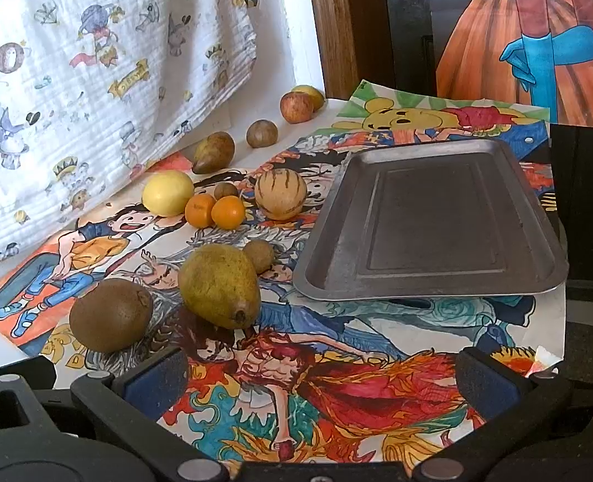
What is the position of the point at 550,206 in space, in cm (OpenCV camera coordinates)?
(24.0, -3.4, 34.0)

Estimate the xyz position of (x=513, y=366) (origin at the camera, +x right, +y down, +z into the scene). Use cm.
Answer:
(12.1, 7.0, 20.2)

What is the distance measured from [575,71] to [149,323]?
982mm

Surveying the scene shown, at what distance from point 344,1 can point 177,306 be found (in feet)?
2.166

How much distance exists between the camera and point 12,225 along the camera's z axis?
376 mm

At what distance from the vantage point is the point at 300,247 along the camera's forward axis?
0.363 meters

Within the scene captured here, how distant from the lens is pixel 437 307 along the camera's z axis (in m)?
0.264

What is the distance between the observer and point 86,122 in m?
0.433

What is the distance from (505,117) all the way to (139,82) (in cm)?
56.6

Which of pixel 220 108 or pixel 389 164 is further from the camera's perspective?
pixel 220 108

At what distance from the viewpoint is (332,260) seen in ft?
1.118

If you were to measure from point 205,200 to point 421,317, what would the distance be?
0.829ft

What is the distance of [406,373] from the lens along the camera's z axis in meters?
0.220

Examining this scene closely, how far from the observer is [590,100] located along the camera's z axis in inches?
29.66

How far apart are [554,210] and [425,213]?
0.419 feet

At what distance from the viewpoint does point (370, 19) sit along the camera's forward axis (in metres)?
0.787

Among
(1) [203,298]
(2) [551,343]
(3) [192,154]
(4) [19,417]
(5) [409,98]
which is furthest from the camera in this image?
(5) [409,98]

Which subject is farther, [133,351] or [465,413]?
[133,351]

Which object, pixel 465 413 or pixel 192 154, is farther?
pixel 192 154

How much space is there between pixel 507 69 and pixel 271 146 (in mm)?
603

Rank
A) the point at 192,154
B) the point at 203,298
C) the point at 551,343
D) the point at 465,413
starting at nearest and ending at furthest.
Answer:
1. the point at 465,413
2. the point at 551,343
3. the point at 203,298
4. the point at 192,154

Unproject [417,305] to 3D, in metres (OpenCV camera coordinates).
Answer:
(0.082, 0.044, 0.272)

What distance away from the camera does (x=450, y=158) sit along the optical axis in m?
0.466
